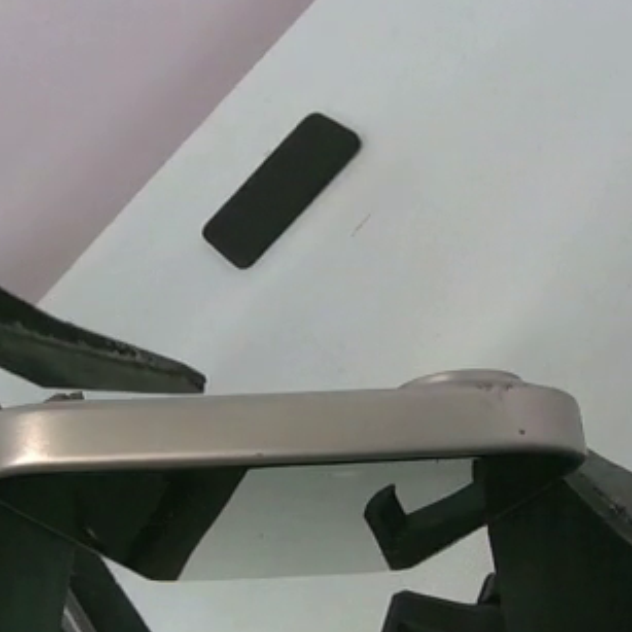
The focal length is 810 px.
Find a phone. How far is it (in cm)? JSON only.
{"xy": [318, 147], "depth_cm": 68.1}
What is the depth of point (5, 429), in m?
0.084
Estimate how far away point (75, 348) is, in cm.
22.3
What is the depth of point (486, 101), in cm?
62.0
